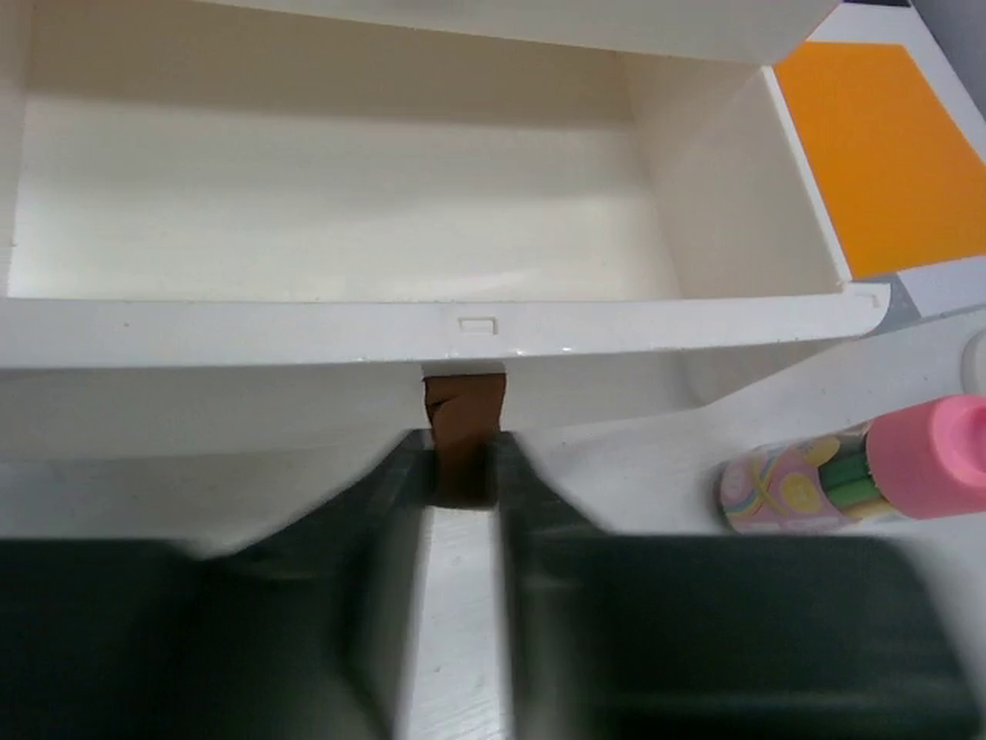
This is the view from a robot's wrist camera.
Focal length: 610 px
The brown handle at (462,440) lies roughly 1 cm from the fingertips.
